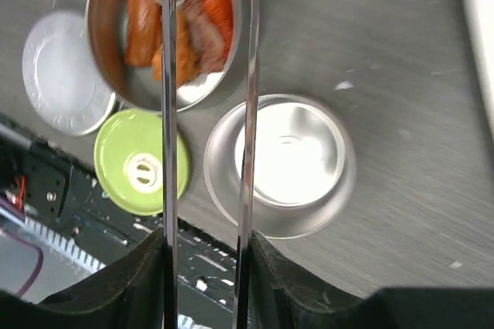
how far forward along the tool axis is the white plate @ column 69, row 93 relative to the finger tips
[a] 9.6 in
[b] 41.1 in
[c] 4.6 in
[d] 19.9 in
[a] 9.6 in
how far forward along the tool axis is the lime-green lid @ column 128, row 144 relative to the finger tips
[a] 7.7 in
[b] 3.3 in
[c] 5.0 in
[a] 7.7 in
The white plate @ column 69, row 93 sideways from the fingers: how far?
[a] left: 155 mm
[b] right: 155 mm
[a] left: 155 mm
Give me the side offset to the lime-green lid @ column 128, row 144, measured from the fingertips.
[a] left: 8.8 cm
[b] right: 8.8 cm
[a] left: 8.8 cm
